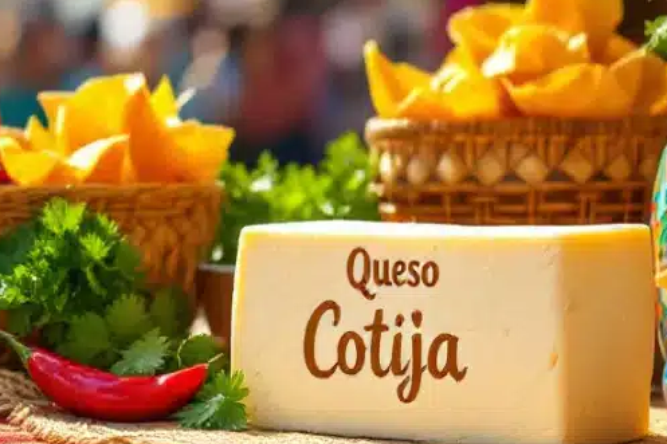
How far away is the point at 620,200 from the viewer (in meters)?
1.88

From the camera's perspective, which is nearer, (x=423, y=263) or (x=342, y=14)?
(x=423, y=263)

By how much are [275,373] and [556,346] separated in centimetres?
26

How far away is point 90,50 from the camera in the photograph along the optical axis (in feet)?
31.1

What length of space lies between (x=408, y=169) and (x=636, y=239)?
1.35 ft

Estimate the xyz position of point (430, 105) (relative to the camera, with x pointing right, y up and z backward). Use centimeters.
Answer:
(9, 11, -191)

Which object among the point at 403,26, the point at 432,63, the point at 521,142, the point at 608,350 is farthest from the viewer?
the point at 403,26

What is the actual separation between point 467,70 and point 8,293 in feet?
1.63

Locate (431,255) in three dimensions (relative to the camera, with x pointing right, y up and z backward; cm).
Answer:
(8, -3, -158)

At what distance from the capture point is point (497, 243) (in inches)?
60.8

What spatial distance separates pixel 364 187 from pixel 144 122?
11.2 inches

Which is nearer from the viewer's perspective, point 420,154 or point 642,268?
point 642,268

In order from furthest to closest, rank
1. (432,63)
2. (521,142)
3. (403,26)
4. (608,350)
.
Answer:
(403,26) → (432,63) → (521,142) → (608,350)

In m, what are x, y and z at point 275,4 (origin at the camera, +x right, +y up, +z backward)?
(-0.18, 0.68, -6.10)

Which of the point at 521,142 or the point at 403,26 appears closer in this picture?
the point at 521,142

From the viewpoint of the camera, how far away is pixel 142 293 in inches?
74.3

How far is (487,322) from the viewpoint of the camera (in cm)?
155

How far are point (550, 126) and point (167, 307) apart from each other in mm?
407

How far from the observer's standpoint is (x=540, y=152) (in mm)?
1850

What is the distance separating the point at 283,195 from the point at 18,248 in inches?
15.5

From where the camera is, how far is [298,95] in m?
5.78

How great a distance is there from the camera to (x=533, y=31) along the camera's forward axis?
1903 millimetres

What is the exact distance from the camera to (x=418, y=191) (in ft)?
6.28
